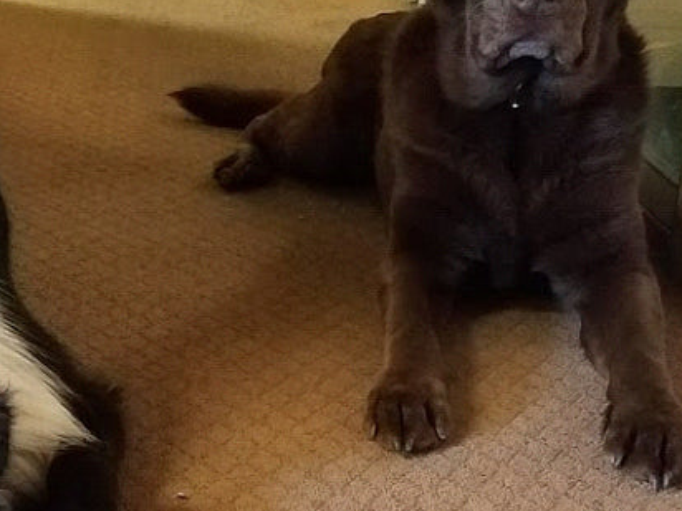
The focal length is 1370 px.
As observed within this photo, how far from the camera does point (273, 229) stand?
224 cm

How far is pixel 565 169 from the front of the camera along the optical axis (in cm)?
188

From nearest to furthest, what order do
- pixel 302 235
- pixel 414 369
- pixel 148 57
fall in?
1. pixel 414 369
2. pixel 302 235
3. pixel 148 57

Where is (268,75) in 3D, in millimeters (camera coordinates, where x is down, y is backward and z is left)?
(-396, -3020, 158)

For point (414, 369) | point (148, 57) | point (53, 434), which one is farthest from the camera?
point (148, 57)

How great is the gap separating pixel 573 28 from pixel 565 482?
1.86 feet

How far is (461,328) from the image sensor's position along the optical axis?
1.95 meters

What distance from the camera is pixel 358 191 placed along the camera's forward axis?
2.44 meters

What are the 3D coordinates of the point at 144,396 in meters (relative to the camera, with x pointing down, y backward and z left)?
(0.17, -1.68, 0.24)

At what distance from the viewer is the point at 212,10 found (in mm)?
3495

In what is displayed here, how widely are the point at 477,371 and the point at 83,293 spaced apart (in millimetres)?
559

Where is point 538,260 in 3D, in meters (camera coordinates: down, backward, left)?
(0.01, -1.92, -0.26)

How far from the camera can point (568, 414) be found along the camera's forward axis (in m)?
1.74

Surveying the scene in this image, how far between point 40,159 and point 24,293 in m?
0.56

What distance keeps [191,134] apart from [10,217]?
0.58m

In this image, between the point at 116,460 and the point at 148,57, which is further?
the point at 148,57

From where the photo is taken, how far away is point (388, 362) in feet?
5.64

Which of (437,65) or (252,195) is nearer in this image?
(437,65)

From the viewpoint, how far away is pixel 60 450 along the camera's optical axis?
1413 mm

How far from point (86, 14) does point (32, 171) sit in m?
1.13

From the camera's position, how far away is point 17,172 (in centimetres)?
235

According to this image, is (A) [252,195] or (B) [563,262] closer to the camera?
(B) [563,262]

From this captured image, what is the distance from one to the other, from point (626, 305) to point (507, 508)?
39 centimetres
